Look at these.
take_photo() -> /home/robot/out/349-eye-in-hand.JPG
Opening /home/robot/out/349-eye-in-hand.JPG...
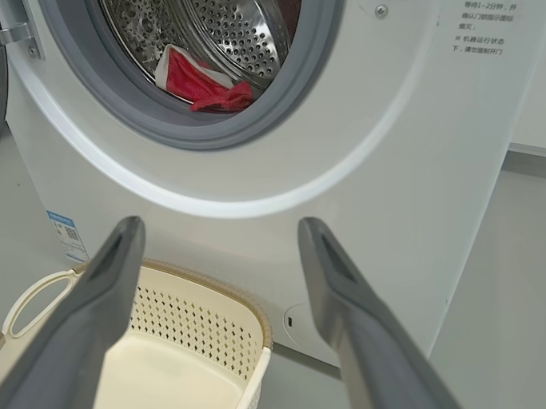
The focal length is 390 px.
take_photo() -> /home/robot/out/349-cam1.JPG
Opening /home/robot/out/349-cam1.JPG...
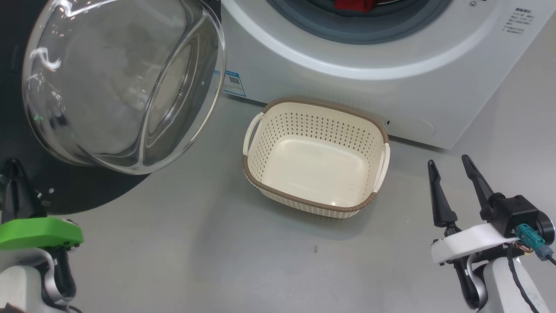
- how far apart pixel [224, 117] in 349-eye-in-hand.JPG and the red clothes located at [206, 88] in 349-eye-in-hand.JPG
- 11 cm
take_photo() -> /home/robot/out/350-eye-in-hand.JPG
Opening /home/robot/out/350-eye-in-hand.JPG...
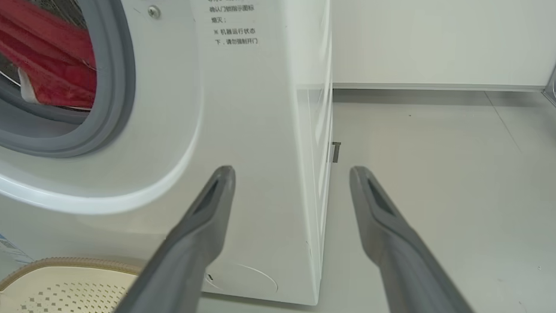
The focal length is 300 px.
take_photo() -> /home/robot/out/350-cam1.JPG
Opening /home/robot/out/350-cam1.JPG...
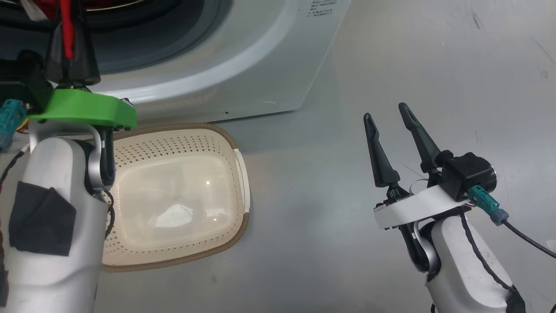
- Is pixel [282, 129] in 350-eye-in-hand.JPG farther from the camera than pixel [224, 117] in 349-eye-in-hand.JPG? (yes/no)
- no
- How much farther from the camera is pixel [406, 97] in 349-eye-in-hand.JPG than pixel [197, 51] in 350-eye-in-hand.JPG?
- 8 cm
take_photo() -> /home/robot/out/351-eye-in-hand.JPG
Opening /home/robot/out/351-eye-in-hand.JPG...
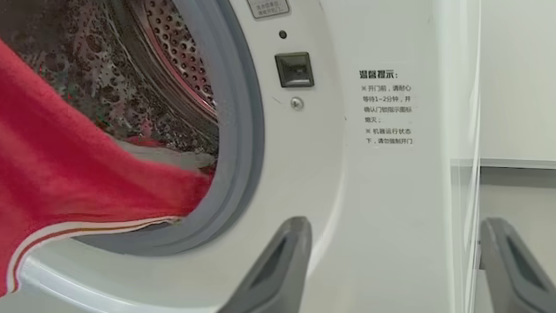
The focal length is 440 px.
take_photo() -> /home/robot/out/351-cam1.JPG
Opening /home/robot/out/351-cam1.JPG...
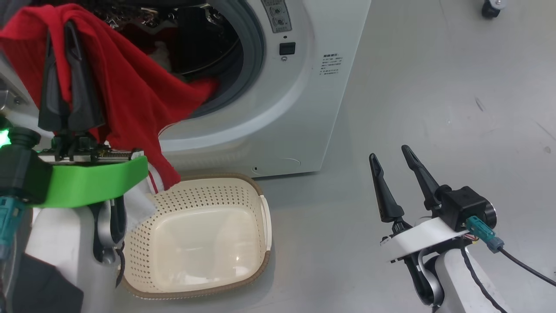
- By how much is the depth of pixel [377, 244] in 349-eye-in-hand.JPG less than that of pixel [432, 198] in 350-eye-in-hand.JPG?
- 21 cm
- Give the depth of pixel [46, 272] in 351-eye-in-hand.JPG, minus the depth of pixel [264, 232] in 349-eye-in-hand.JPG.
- 7 cm
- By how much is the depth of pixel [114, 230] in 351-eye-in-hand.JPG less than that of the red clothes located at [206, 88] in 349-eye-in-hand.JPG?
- 12 cm
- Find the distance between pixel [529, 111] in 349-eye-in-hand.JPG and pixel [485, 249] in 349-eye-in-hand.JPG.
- 29 cm
